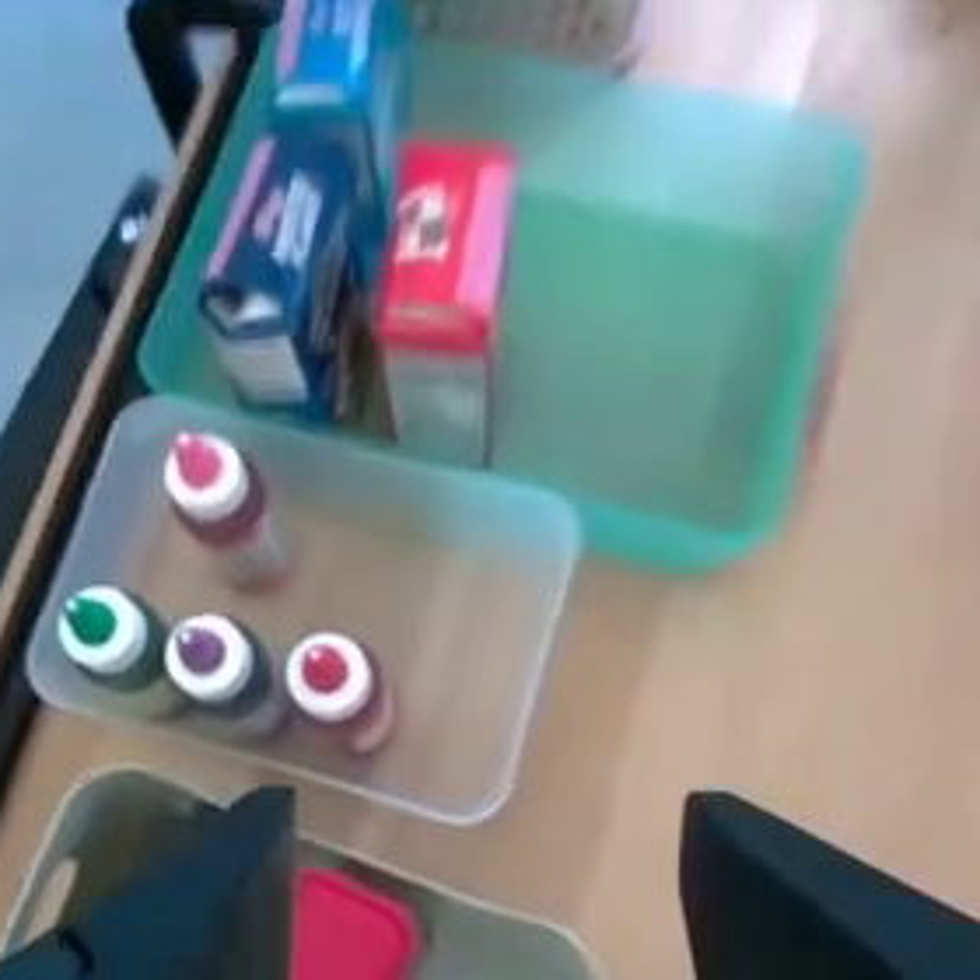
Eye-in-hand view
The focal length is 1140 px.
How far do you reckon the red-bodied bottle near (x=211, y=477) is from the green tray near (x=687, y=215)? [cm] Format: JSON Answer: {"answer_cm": 26.9}
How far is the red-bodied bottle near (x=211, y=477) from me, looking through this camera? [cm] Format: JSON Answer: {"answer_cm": 39.8}
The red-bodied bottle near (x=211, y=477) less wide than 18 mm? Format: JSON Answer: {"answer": false}
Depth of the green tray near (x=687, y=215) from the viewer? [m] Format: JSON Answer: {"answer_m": 0.516}
